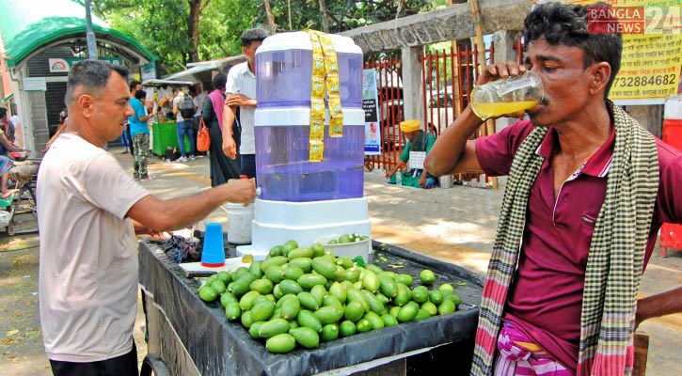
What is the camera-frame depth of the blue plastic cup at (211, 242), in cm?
284.4
